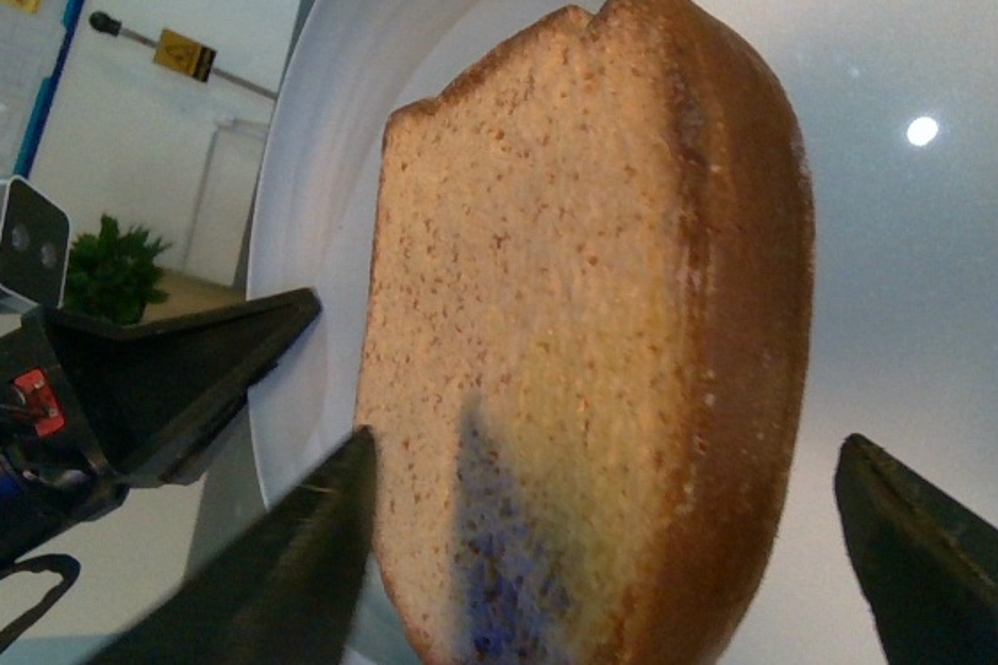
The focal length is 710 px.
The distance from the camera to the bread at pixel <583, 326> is 4 inches.
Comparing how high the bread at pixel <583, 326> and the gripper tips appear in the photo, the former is higher.
